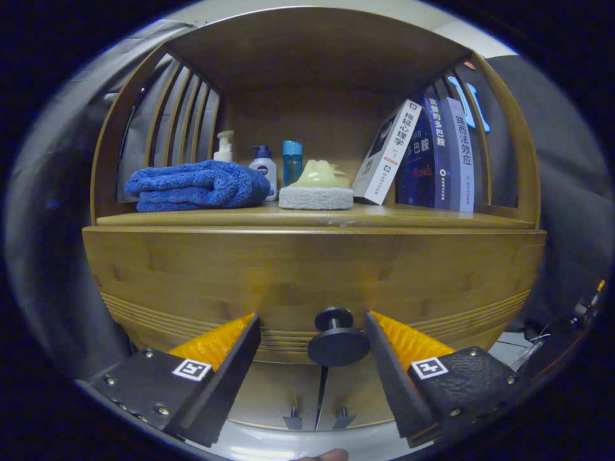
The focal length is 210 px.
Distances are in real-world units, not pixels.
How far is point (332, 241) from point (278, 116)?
1.602 ft

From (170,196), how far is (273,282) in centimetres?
17.0

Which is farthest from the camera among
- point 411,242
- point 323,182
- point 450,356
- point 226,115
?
point 226,115

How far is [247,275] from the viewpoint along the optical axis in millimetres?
133

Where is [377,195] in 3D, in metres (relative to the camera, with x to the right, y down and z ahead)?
(0.113, -0.066, 0.323)

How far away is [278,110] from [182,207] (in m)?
0.418

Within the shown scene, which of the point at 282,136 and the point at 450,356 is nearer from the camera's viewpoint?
the point at 450,356

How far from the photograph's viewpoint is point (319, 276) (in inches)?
5.23

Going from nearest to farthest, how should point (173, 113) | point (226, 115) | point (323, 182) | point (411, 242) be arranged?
point (411, 242), point (323, 182), point (173, 113), point (226, 115)

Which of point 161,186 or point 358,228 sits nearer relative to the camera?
point 358,228

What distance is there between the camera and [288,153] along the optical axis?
1.283 feet

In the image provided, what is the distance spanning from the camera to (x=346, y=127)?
0.468m

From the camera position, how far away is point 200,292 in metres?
0.136

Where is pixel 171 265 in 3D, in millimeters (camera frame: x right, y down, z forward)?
(-104, 29, 133)

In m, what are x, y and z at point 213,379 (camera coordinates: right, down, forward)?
(-0.041, 0.071, 0.059)

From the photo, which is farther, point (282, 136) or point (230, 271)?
point (282, 136)

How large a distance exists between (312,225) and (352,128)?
0.454 meters

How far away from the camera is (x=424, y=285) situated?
0.134 metres

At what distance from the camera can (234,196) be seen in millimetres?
210

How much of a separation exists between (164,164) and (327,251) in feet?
1.091

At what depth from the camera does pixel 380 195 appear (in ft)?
1.058

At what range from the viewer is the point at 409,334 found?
9.8 centimetres

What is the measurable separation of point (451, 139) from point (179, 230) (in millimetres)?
417
